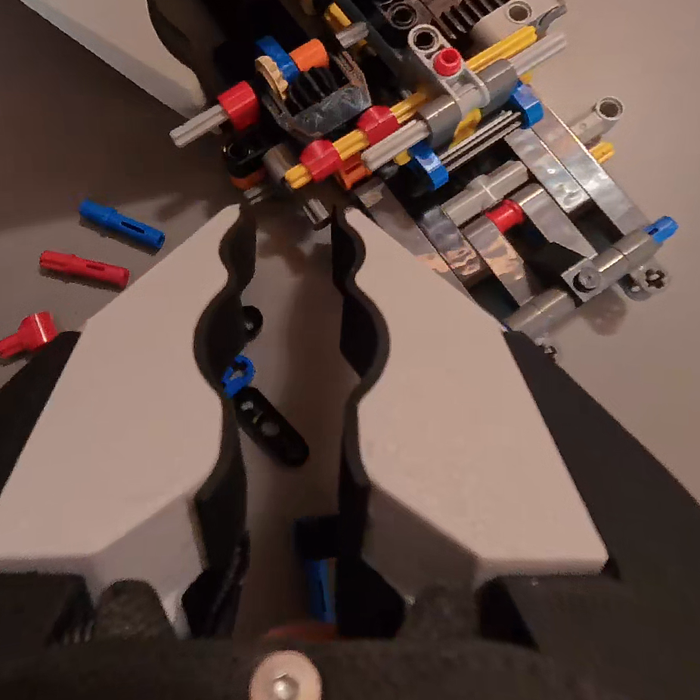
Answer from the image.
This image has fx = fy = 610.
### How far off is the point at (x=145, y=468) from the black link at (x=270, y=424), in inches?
Best guess: 3.2 inches.

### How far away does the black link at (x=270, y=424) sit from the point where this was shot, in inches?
About 6.1 inches from the camera.

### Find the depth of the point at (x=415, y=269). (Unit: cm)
Looks like 11.0 centimeters.

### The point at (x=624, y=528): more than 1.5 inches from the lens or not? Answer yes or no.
yes

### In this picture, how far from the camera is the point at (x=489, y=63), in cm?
Close to 14.1 centimeters.

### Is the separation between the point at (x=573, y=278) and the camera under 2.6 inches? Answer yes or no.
no

